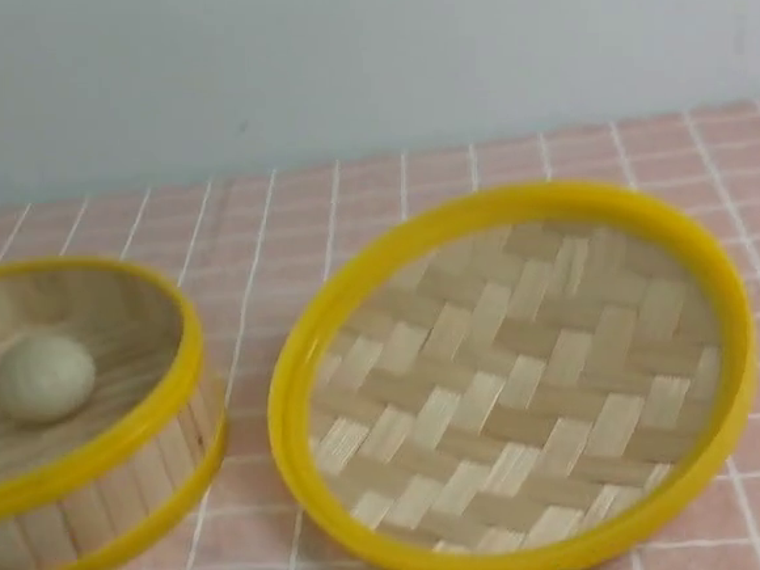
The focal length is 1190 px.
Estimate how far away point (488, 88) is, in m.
0.83
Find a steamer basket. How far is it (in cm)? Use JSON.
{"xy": [15, 501], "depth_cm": 51.2}
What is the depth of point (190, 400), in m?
0.56
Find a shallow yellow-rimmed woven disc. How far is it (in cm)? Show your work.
Position in the image: (515, 374)
Endpoints: (279, 464), (749, 308)
Apparent size = sqrt((749 - 279)**2 + (464 - 308)**2) = 495 px
Physical size ~ 22.0 cm
Distance = focal length * physical size / apparent size = 1190 * 22.0 / 495 = 52.9 cm
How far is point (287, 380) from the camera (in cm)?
59.8
